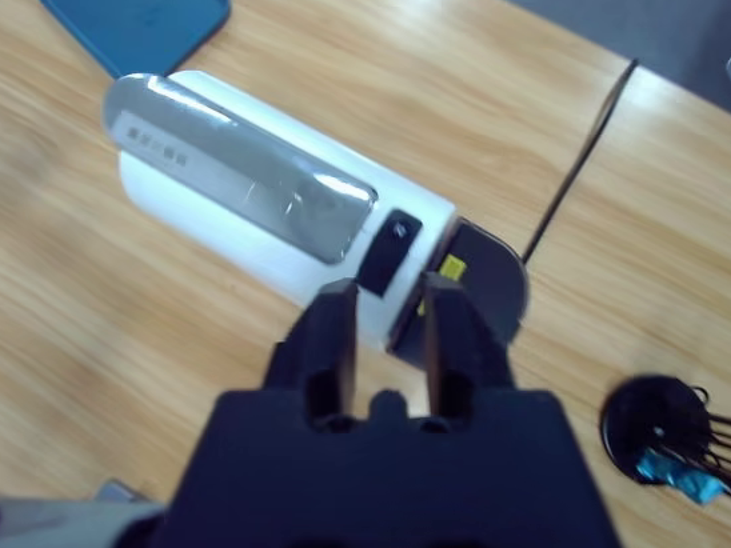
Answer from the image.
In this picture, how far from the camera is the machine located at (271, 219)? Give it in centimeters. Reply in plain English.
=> Along the camera's viewing axis, the machine located at (271, 219) is 22.8cm out.
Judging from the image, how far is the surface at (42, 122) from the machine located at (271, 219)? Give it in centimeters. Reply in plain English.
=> The machine located at (271, 219) lies at a distance from the surface at (42, 122) of about 46.2cm.
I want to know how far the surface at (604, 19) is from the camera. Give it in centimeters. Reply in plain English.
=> The distance between the lens and the surface at (604, 19) is 127.3cm.
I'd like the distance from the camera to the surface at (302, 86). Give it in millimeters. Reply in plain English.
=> The depth of the surface at (302, 86) is 483mm.
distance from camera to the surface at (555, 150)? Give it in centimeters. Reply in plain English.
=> The surface at (555, 150) sits 44.2cm from the camera.
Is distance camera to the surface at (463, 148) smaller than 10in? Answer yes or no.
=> No
